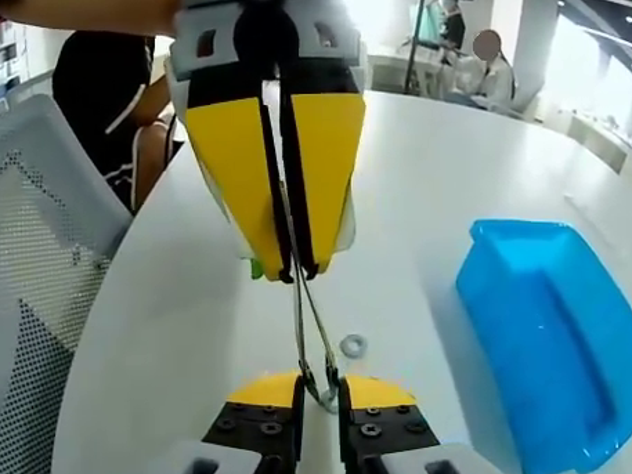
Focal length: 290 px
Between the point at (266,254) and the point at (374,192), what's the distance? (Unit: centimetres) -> about 23.3 cm
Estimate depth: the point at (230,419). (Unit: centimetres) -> about 7.2 cm
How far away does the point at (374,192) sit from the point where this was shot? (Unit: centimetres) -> about 29.0 cm
